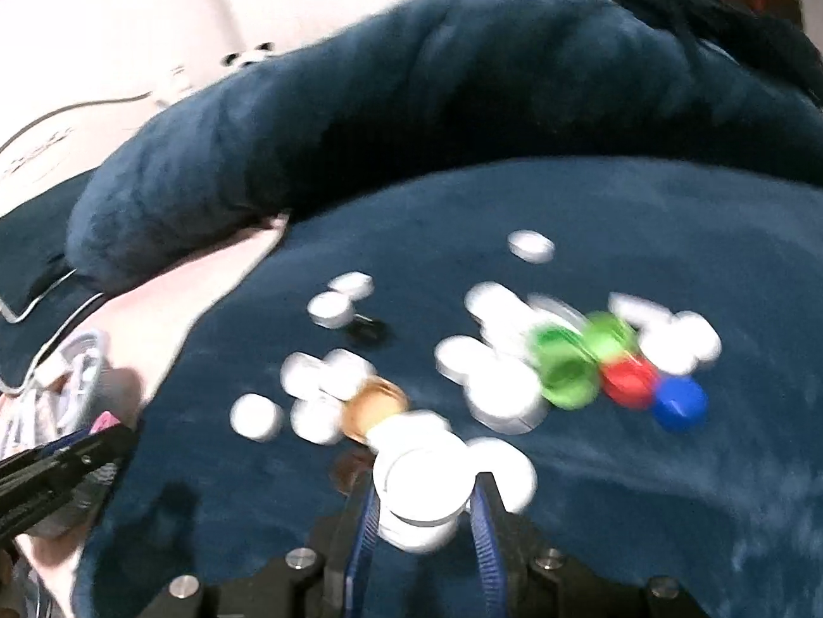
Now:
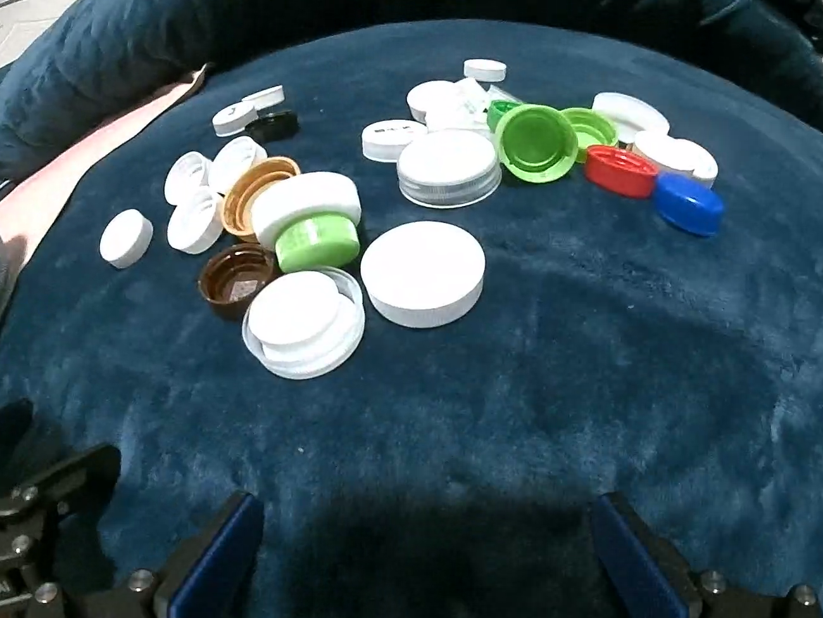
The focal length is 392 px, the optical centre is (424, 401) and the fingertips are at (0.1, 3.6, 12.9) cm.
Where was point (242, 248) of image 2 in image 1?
[362, 452]
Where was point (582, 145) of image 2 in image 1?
[601, 362]
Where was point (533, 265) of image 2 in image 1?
[564, 468]
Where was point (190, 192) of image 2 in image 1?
[310, 393]
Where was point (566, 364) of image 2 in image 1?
[585, 531]
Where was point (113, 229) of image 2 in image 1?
[243, 408]
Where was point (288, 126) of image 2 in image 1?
[380, 331]
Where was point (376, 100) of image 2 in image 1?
[443, 296]
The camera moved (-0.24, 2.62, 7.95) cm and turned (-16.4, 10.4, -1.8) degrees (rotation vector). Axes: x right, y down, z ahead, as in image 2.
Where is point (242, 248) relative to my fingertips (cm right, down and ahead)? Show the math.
Same point in image 1: (362, 452)
Lens distortion: too large to triangulate
Estimated depth ≈ 13.1 cm
Right of the camera ≈ -7.0 cm
Down from the camera ≈ -5.9 cm
Offset = (right, down, depth) − fingertips = (-7.0, -5.9, 13.1) − (0.1, 3.6, 12.9) = (-7.1, -9.5, 0.2) cm
Between the fingers? no
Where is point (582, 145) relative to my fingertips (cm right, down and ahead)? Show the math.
Same point in image 1: (601, 362)
Lens distortion: too large to triangulate
Estimated depth ≈ 14.4 cm
Right of the camera ≈ 7.4 cm
Down from the camera ≈ -12.0 cm
Offset = (right, down, depth) − fingertips = (7.4, -12.0, 14.4) − (0.1, 3.6, 12.9) = (7.3, -15.6, 1.5) cm
Between the fingers? no
